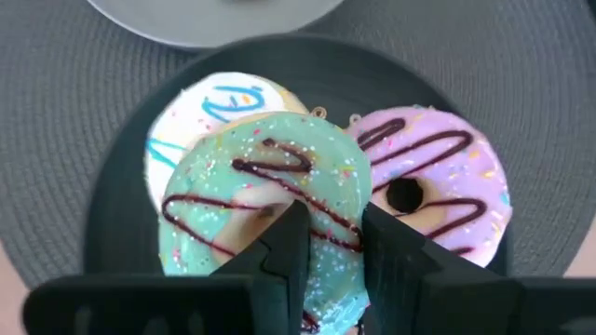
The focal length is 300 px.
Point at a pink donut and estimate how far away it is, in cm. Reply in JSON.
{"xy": [423, 147], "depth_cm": 12.7}
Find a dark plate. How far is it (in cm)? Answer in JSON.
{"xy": [342, 77], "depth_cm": 16.5}
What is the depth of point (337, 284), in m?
0.09
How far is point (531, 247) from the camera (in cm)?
16.0
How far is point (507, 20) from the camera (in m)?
0.18
